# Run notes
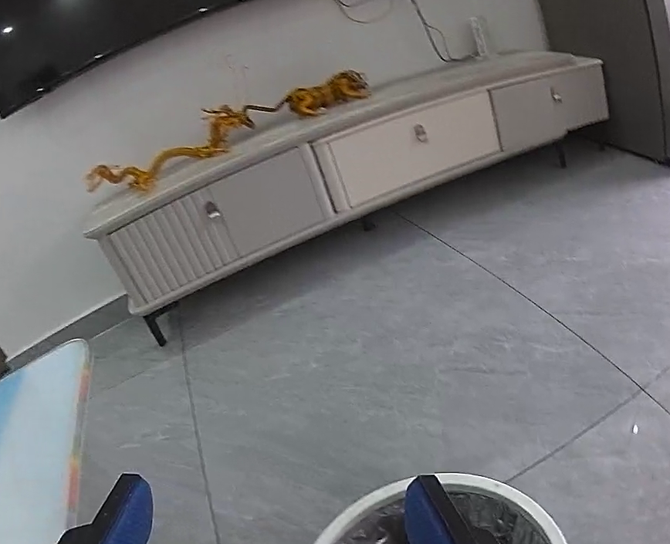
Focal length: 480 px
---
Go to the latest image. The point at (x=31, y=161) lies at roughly 1.238 m from the camera.
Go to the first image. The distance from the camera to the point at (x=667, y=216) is 1.160 m.
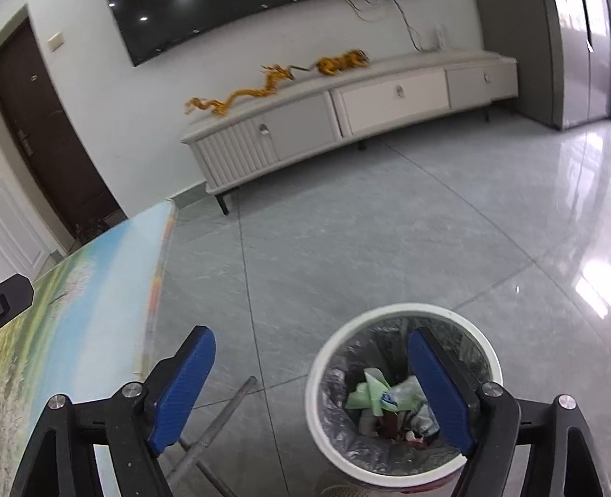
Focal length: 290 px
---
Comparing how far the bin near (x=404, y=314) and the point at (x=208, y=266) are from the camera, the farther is the point at (x=208, y=266).
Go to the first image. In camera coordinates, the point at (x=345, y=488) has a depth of 0.729 m.
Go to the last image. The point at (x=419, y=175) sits 1.089 m from the camera.
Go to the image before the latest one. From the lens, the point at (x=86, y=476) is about 0.914 m away.
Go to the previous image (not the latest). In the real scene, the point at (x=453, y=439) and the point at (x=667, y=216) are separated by 1.006 m, point to point.
